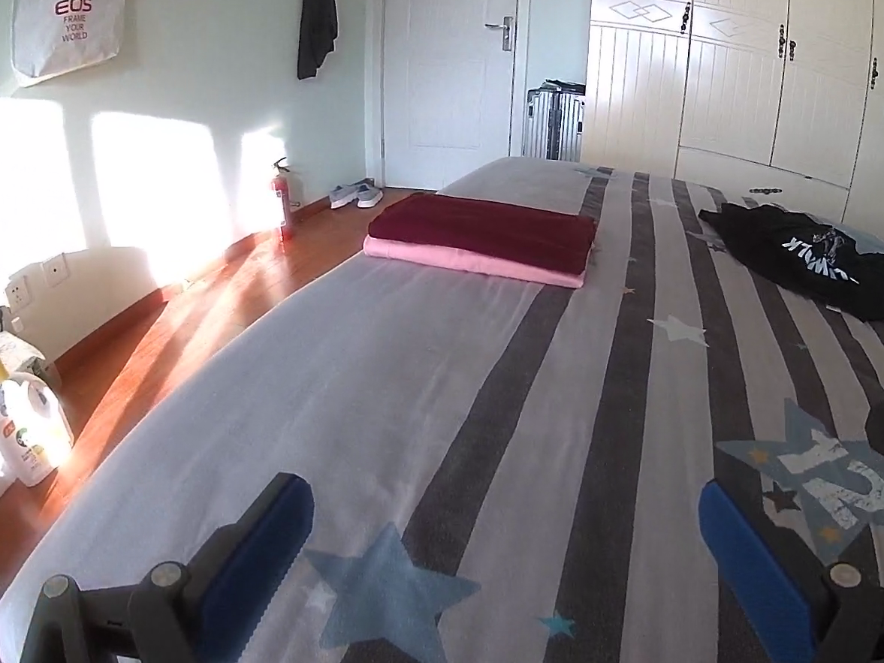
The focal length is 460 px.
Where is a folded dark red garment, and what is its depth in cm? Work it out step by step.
Position in the image: (483, 227)
Edge pixels: (382, 212), (591, 247)
Size in pixels = √((591 - 382)² + (247 - 212)²) = 212 px
Physical size ≈ 30.6 cm
Distance from the camera = focal length · physical size / size in pixels = 460 · 30.6 / 212 = 66.4 cm
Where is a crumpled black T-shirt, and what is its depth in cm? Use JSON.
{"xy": [821, 261], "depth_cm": 65.4}
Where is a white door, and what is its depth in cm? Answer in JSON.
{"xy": [457, 13], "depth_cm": 199.9}
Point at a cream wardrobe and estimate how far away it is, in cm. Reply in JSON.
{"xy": [761, 43], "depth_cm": 130.2}
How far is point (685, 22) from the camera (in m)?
1.354
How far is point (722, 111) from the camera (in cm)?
149.6
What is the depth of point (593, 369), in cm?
45.1
